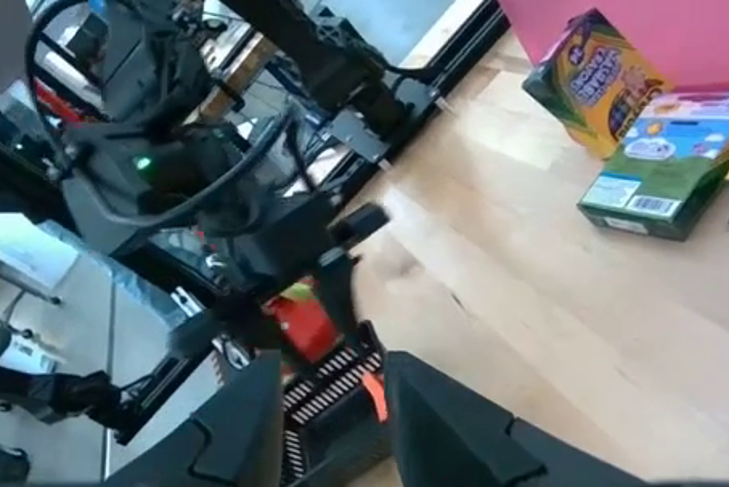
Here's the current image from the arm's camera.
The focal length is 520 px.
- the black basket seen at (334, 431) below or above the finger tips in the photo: below
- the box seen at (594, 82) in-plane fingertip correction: right: 23 centimeters, up: 6 centimeters
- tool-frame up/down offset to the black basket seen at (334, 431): down: 25 centimeters
